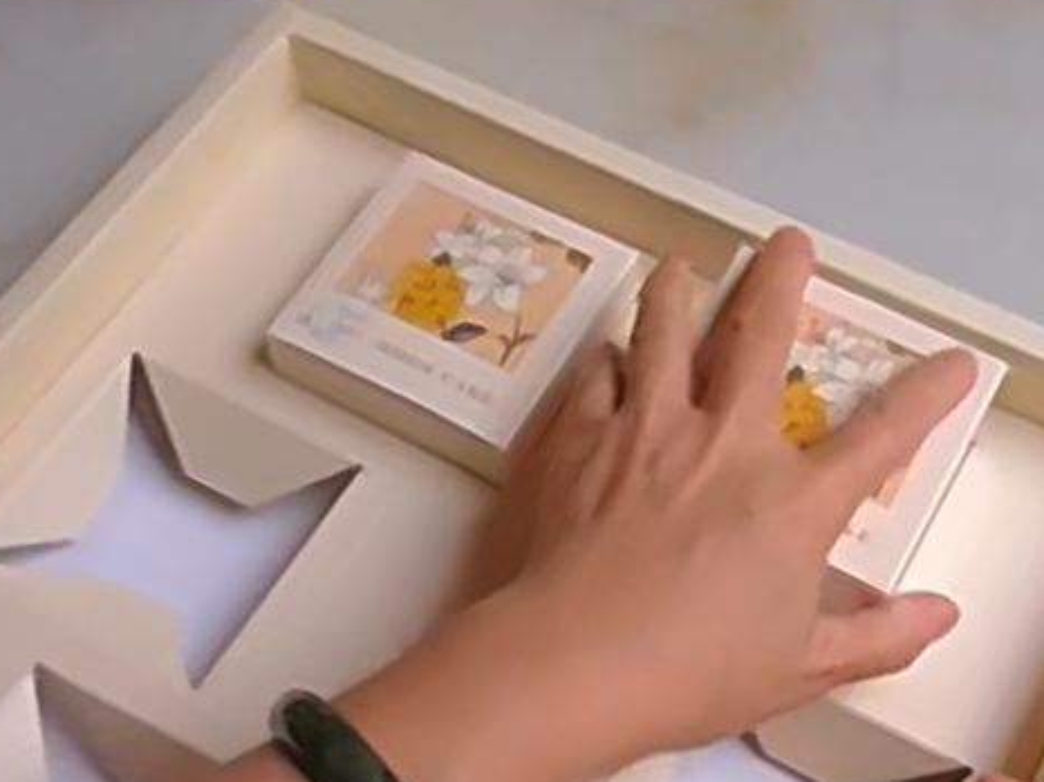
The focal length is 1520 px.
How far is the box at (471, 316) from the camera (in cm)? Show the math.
Edges: (330, 249), (565, 367)
Physical size ≈ 8.3 cm
Size in pixels = √((565 − 330)² + (367 − 249)²) = 263 px
Distance = focal length × physical size ÷ size in pixels = 1520 × 8.3 ÷ 263 = 48.0 cm
